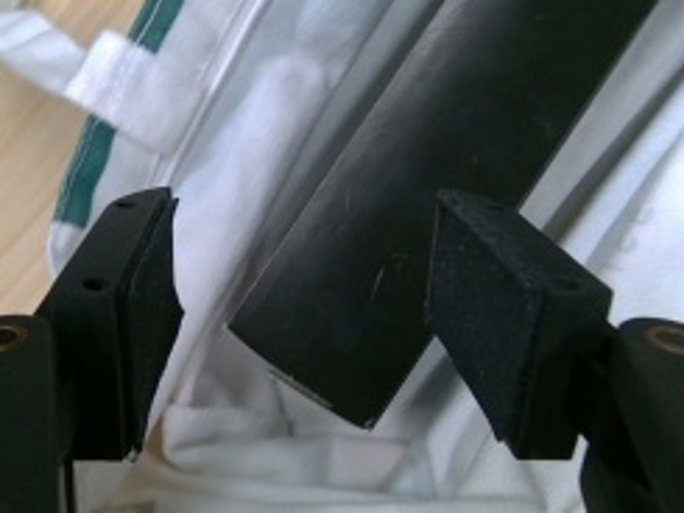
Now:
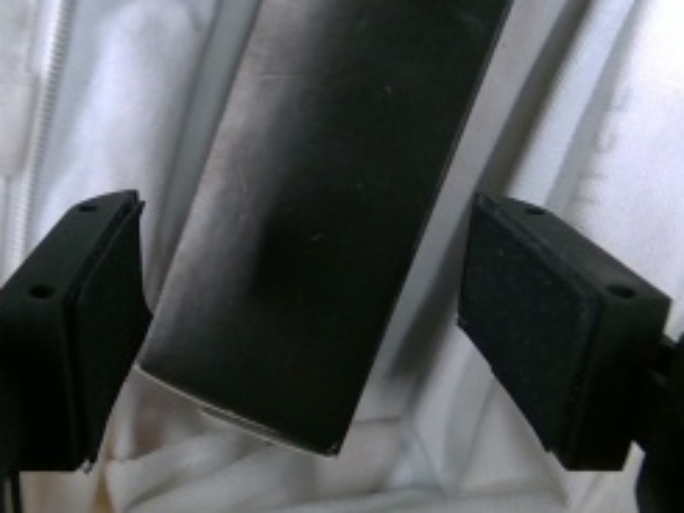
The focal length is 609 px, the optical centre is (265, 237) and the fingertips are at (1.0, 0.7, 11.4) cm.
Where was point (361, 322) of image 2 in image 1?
[414, 326]
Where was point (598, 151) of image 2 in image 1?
[620, 251]
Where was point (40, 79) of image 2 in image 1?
[207, 91]
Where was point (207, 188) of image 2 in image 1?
[318, 200]
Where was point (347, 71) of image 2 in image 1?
[447, 140]
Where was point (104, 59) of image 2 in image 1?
[254, 91]
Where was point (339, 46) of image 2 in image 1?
[444, 121]
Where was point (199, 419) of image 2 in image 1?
[246, 397]
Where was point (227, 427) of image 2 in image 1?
[271, 405]
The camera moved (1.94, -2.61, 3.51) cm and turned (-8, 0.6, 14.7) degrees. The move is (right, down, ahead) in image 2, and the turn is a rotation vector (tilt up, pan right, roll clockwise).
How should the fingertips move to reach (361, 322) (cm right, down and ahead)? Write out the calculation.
Same point in image 1: (414, 326)
Lens distortion: small
With the camera's turn undone = (414, 326) rotated by (8, -0.6, -14.7) degrees = (413, 202)
Disparity in y = 202 - 322 = -120 px
Pixels from centre = 202 - 237 = -35 px
Depth = (focal length * move down - pixels from centre * move ahead) / disparity = (609 * (-2.61) - (-35) * 3.51) / (-120) = (-1589.49 - (-122.85)) / (-120) = -1466.64 / (-120) = 12.2 cm
Right of the camera = (x - centre x) * depth / focal length = (361 - 265) * 12.2 / 609 = 1.9 cm
Down from the camera = (y - centre y) * depth / focal length = (322 - 237) * 12.2 / 609 = 1.7 cm
From the fingertips = (right, down, depth) - fingertips = (1.9, 1.7, 12.2) - (1.0, 0.7, 11.4) = (0.9, 1.0, 0.8) cm
Between the fingers? maybe
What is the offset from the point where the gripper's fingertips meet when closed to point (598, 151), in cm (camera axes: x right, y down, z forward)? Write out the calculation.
Same point in image 1: (620, 251)
Lens distortion: small
With the camera's turn undone = (620, 251) rotated by (8, -0.6, -14.7) degrees = (598, 76)
Disparity in y = 76 - 151 = -75 px
Pixels from centre = 76 - 237 = -161 px
Depth = (focal length * move down - pixels from centre * move ahead) / disparity = (609 * (-2.61) - (-161) * 3.51) / (-75) = (-1589.49 - (-565.11)) / (-75) = -1024.38 / (-75) = 13.7 cm
Right of the camera = (x - centre x) * depth / focal length = (598 - 265) * 13.7 / 609 = 7.5 cm
Down from the camera = (y - centre y) * depth / focal length = (151 - 237) * 13.7 / 609 = -1.9 cm
From the fingertips = (right, down, depth) - fingertips = (7.5, -1.9, 13.7) - (1.0, 0.7, 11.4) = (6.5, -2.6, 2.3) cm
Between the fingers? no
